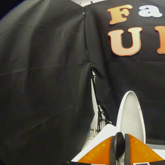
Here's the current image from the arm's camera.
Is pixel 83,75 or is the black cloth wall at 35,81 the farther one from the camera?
pixel 83,75

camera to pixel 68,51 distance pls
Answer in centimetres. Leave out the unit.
94.4

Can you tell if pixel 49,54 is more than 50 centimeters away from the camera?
yes

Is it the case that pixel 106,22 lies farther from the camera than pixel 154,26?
yes

